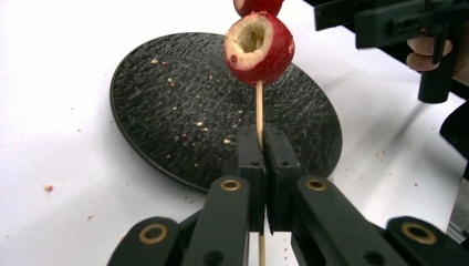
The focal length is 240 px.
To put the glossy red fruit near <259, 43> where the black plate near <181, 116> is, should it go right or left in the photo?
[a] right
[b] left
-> b
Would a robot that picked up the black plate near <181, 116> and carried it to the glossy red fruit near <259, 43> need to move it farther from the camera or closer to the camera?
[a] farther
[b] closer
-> b
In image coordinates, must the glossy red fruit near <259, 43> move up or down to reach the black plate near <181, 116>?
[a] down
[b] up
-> a
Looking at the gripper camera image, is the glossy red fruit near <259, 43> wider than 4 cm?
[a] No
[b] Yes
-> a
